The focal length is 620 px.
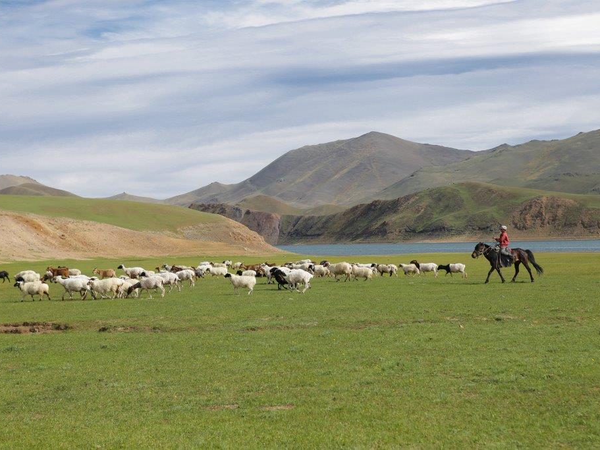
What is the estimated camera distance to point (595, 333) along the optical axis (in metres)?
17.1

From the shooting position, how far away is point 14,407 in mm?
12140

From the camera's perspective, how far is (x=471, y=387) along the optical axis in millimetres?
11990

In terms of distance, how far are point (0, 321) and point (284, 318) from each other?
10.9 m

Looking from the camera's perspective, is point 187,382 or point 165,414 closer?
point 165,414

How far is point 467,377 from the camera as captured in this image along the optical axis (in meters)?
12.7

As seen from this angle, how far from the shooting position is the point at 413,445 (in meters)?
9.17

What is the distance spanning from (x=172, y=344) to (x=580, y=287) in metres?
21.0

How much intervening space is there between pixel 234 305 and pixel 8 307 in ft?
35.1

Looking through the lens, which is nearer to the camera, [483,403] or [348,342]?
[483,403]

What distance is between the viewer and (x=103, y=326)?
21.6 m

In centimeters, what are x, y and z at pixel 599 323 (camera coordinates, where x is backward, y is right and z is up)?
(-1884, 923, -303)

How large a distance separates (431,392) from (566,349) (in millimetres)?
5056

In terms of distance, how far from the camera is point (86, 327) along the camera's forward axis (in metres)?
21.8

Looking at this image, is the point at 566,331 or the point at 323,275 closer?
the point at 566,331

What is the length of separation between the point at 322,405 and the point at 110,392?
4578 mm

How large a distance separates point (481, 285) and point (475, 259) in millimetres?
40616

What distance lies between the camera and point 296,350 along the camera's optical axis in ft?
53.2

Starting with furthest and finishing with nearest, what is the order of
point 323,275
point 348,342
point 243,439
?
point 323,275 → point 348,342 → point 243,439

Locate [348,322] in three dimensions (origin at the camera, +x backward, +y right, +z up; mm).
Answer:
(-20793, 1650, -3301)

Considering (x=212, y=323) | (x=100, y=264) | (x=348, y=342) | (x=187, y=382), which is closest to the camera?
(x=187, y=382)

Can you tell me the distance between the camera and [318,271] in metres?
44.7

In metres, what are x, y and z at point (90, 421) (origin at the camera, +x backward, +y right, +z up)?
(-10.96, -3.71, -3.50)
